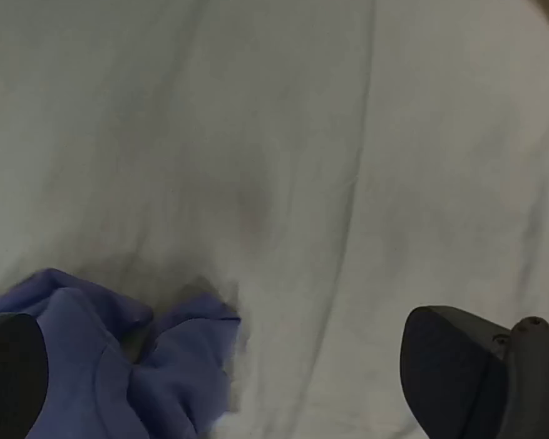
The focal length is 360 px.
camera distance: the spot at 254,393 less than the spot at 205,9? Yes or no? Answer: Yes
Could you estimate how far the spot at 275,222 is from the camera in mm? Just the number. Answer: 229
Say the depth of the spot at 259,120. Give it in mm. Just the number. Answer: 253
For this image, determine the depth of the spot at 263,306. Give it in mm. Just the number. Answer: 211
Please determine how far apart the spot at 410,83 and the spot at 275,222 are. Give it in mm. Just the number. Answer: 177
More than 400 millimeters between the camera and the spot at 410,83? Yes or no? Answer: No
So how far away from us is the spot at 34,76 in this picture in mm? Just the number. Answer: 243
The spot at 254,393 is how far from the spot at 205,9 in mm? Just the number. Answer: 317
